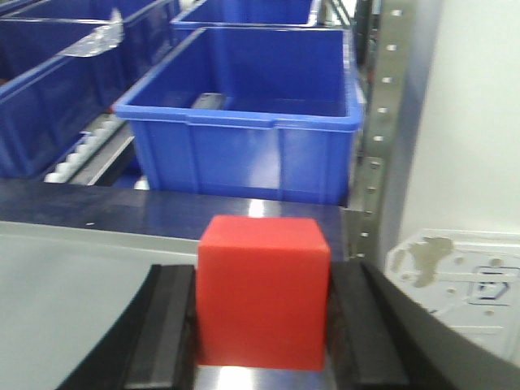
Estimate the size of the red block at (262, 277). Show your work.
Physical span ≈ 4.3 cm
Edge pixels: (258, 366), (265, 218)
Apparent span = √((265 - 258)² + (366 - 218)²) = 148 px
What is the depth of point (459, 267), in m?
0.816
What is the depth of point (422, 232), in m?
0.800
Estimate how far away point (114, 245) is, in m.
0.489
